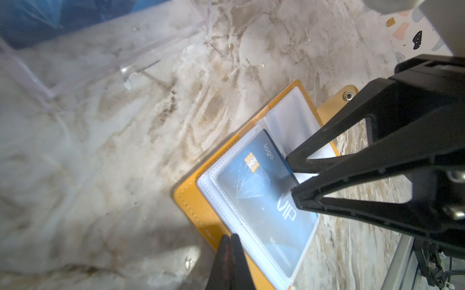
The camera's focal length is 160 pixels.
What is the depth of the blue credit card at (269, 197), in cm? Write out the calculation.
Real size ≈ 8.5 cm
Edges: (239, 153), (305, 247)
Apparent size = √((305 − 239)² + (247 − 153)²) = 115 px
Distance = focal length × real size / apparent size = 160 × 8.5 / 115 = 11.8 cm
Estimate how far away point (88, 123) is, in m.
0.076
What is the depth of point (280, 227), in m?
0.114
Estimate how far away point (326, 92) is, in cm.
20.7
